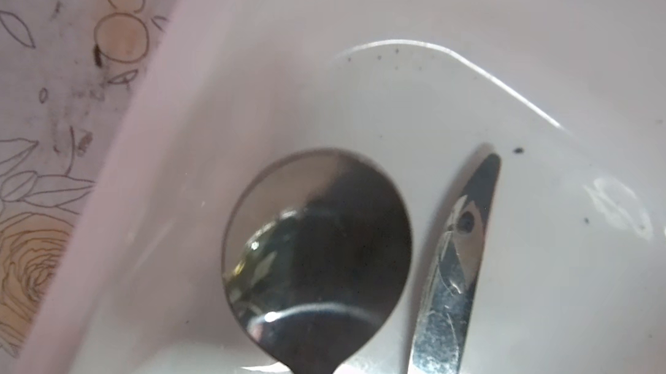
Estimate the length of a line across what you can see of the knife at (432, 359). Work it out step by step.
True size: about 1.6 cm
Edge pixels: (410, 355), (459, 365)
Size in the image = sqrt((459 - 410)^2 + (365 - 355)^2) = 50 px
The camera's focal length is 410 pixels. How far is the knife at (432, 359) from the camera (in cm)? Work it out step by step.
Distance = focal length * true size / size in the image = 410 * 1.6 / 50 = 13.1 cm
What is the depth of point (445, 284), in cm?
12.1
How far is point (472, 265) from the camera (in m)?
0.121
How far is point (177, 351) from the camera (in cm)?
11.8
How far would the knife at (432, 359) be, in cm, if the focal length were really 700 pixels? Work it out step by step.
Distance = focal length * true size / size in the image = 700 * 1.6 / 50 = 22.4 cm
